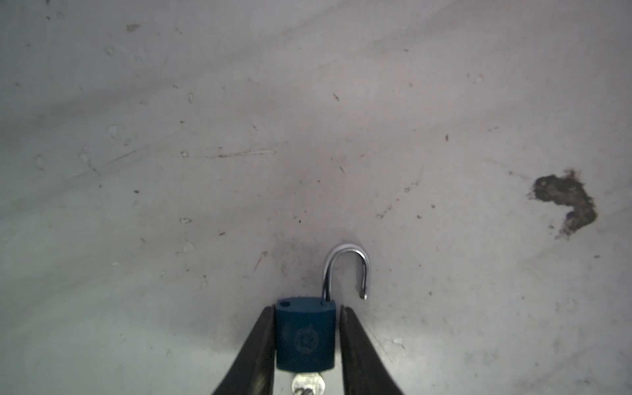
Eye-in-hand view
Operator: Along the gripper's pointing direction, would the dark stain at x=563, y=191 lie beyond a 0.053 metres advance? Yes or no?
Robot: no
Operator: Would you say the dark stain at x=563, y=191 is left or right of the gripper?
Robot: right
Operator: How much space is there between your fingertips and the padlock (m)?
Robot: 0.01 metres
Operator: For alignment with the dark stain at x=563, y=191, how much vertical motion in the tool frame does the gripper need (m)?
Robot: 0.05 metres up
